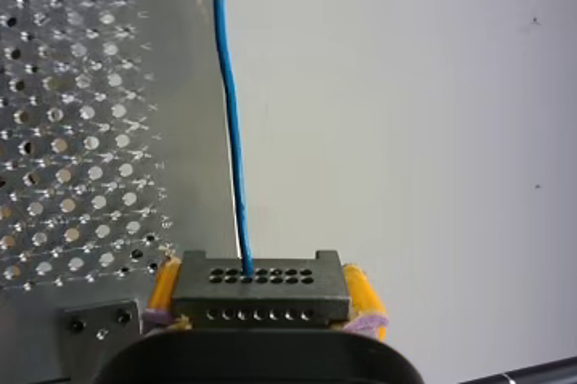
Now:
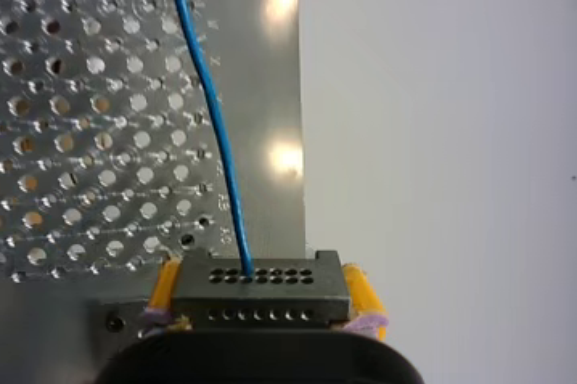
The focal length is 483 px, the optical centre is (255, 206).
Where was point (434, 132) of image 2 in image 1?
[351, 156]
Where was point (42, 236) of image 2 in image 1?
[16, 256]
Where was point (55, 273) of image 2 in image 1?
[27, 286]
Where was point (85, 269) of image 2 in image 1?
[52, 282]
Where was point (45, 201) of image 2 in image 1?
[17, 227]
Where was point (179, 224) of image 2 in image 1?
[129, 241]
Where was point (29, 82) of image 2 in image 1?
[2, 132]
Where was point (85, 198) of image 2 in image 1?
[50, 223]
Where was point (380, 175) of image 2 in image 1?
[306, 194]
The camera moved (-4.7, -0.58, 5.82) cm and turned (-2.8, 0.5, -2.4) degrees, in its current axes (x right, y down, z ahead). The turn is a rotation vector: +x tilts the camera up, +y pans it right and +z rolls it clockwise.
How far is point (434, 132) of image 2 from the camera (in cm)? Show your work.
Same point in image 1: (351, 156)
Lens distortion: small
Without the rotation = (351, 156) rotated by (2.8, -0.5, 2.4) degrees = (350, 136)
Shift in x = 350 − 434 = -84 px
Pixels from centre = 350 − 255 = 95 px
Depth = (focal length × move right − pixels from centre × move ahead) ÷ shift = (483 × (-4.7) − 95 × 5.82) ÷ (-84) = (-2270.1 − 552.9) ÷ (-84) = -2823 ÷ (-84) = 33.6 cm
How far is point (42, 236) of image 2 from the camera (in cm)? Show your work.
Same point in image 1: (16, 256)
Lens distortion: small
Without the rotation = (16, 256) rotated by (2.8, -0.5, 2.4) degrees = (10, 222)
Shift in x = 10 − 42 = -32 px
Pixels from centre = 10 − 255 = -245 px
Depth = (focal length × move right − pixels from centre × move ahead) ÷ shift = (483 × (-4.7) − (-245) × 5.82) ÷ (-32) = (-2270.1 − (-1425.9)) ÷ (-32) = -844.2 ÷ (-32) = 26.4 cm
